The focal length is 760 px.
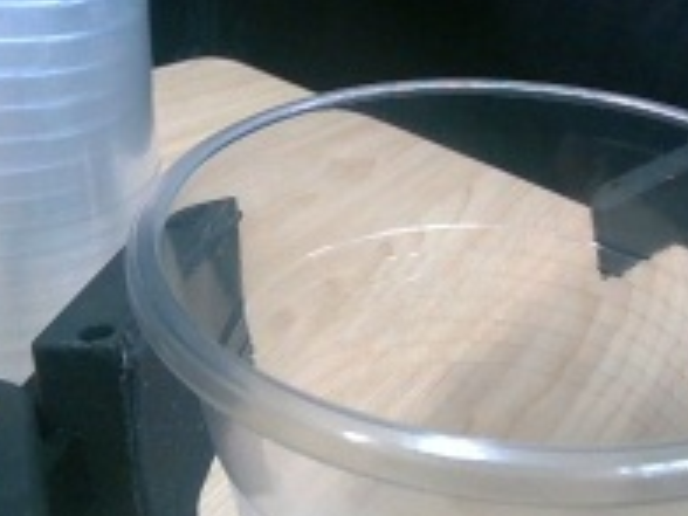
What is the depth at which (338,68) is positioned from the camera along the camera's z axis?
1542mm

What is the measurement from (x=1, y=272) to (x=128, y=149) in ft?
0.097

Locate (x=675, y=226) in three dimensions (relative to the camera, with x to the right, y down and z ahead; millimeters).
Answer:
(55, -5, 121)

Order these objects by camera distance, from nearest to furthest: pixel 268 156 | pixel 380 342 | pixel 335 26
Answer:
pixel 268 156 → pixel 380 342 → pixel 335 26

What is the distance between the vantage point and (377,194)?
0.446 ft

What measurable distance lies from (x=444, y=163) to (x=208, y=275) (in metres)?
0.057

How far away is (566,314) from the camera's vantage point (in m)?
0.151

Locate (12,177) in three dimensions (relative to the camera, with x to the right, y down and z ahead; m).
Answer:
(-0.053, -0.013, 0.127)

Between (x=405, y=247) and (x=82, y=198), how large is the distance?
0.059 metres

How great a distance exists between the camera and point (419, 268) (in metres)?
0.151

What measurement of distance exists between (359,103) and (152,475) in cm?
6.8

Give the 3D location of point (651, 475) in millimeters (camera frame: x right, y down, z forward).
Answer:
(22, 16, 54)

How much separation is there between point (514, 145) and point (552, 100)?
0.037 feet

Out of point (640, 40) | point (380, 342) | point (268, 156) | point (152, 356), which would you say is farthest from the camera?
point (640, 40)

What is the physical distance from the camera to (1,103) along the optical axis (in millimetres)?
121

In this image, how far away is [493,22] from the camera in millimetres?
1298

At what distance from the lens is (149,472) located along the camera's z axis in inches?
3.13

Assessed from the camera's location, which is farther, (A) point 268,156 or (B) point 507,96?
(B) point 507,96

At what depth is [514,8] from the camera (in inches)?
49.82

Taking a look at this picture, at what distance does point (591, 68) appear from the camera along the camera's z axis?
1.211 metres

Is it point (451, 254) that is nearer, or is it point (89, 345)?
point (89, 345)

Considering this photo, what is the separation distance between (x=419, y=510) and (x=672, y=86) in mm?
1221

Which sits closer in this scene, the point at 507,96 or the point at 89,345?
the point at 89,345
